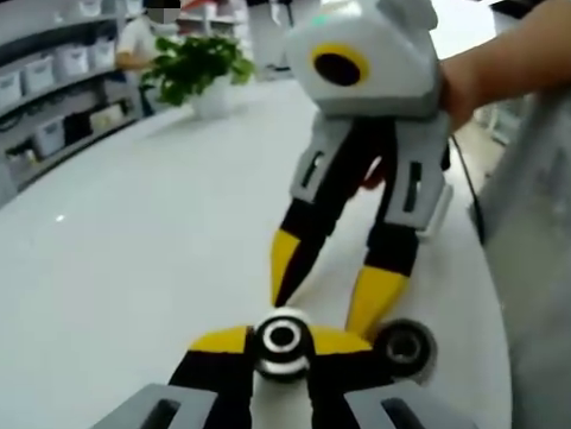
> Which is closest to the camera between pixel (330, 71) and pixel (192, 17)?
Pixel (330, 71)
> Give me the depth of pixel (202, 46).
~58.5 centimetres
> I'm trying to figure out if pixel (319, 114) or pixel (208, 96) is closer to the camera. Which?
Pixel (319, 114)
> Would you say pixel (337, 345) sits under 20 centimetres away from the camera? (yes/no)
Yes
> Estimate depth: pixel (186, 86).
~63.3 centimetres
